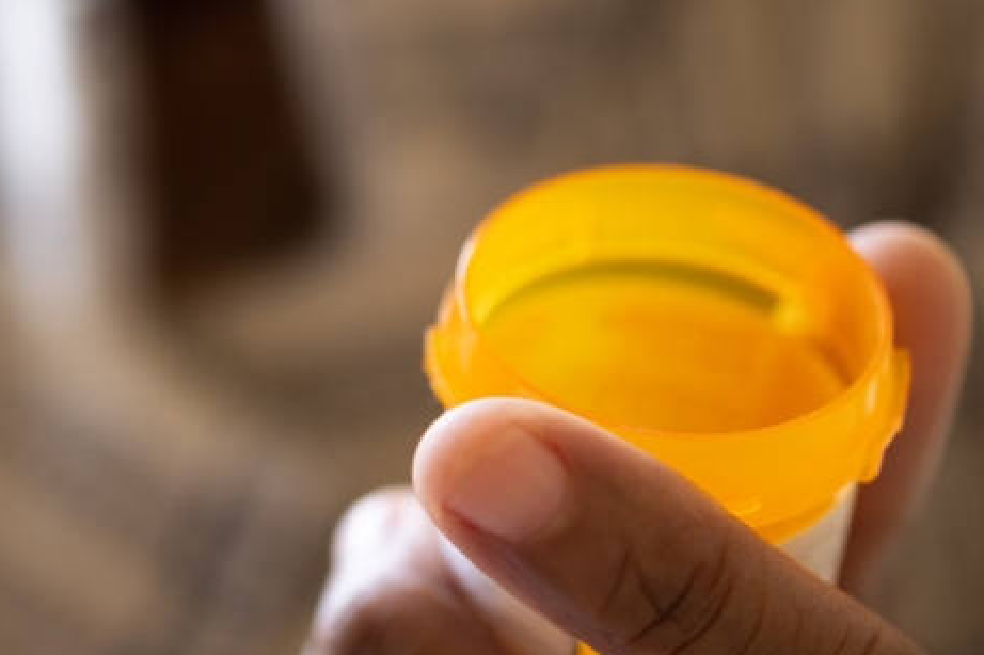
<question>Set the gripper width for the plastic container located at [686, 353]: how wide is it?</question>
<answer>4.3 centimetres.</answer>
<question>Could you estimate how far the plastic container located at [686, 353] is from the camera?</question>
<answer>20.6 centimetres.</answer>
